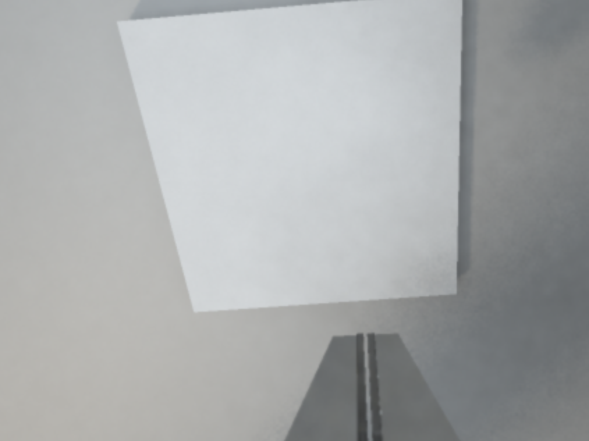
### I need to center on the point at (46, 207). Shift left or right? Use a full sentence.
In this image, the point at (46, 207) sits on the gripper's left.

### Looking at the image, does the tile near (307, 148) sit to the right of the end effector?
nope

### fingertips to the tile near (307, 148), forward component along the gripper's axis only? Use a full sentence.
Only counting the approach direction, the tile near (307, 148) is forward of the fingertip plane by 7.4 cm.

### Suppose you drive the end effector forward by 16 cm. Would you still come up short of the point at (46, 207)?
nope

